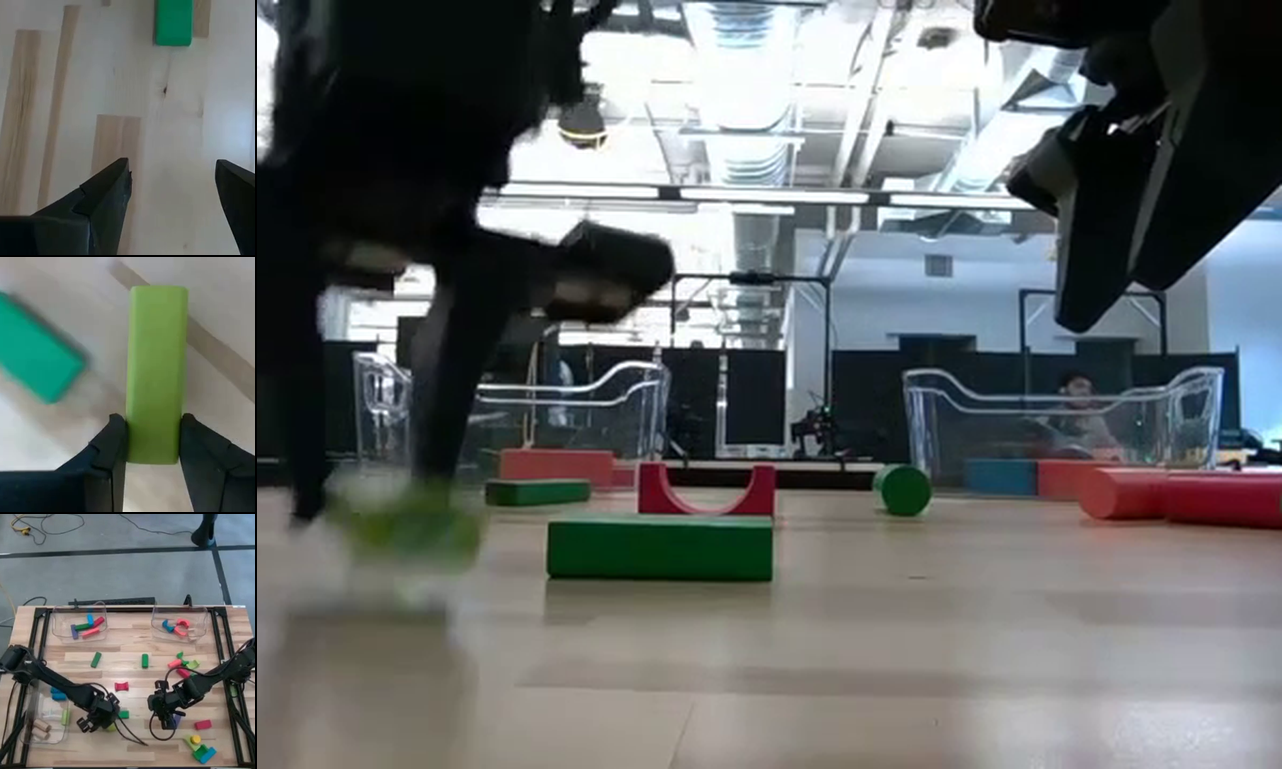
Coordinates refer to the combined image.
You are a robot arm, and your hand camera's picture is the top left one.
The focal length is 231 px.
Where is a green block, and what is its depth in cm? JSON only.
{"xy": [174, 22], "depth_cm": 18.8}
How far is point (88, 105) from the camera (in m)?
0.199
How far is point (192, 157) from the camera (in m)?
0.188
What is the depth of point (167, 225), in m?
0.184
